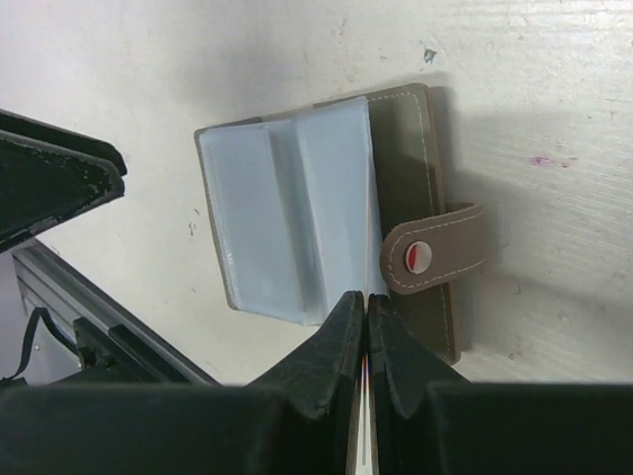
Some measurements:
Give the depth of the point at (517, 229) relative to the camera. (in cm)
=> 15.8 cm
Checking: how far is the point at (544, 266) from my camera right now in cm?
=> 15.5 cm
How far is the point at (517, 229) from the point at (544, 266) in cm?
=> 1.5 cm
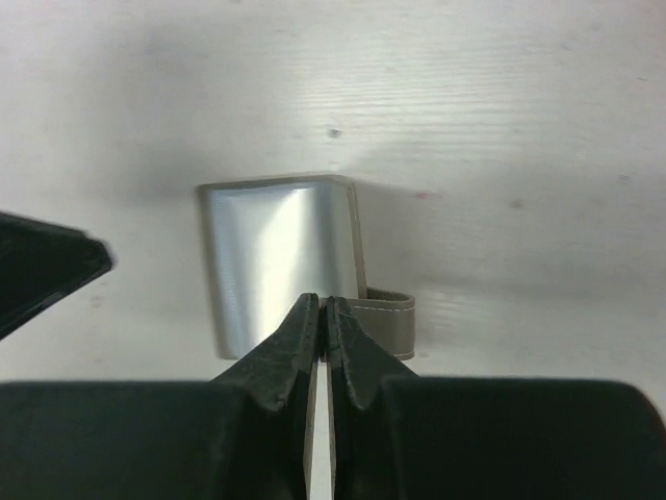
Give the depth of the point at (646, 68) relative to the camera. (in cm)
=> 18.1 cm
Checking: how far is the point at (651, 42) from my camera right now in cm?
=> 17.9 cm
How far is the point at (587, 200) from the point at (116, 82) in cm?
=> 26.2 cm
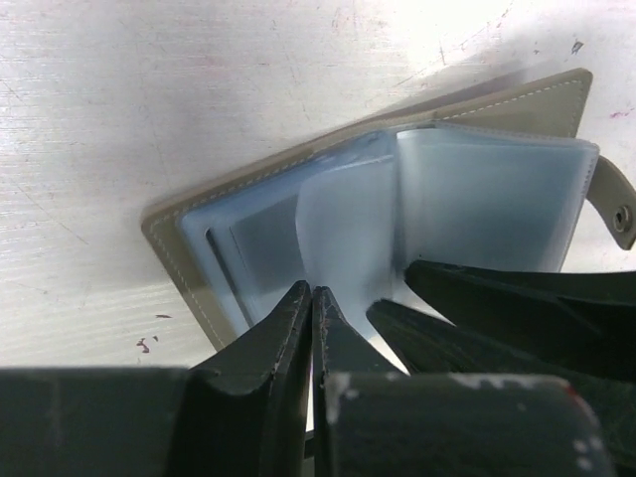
Give the depth of the point at (560, 31) relative to the camera. (in cm)
=> 15.4 cm
Checking: how far is the point at (485, 148) from my camera right now in cm?
=> 15.2 cm
How far is the point at (560, 31) from the point at (485, 148) in cm?
=> 5.2 cm
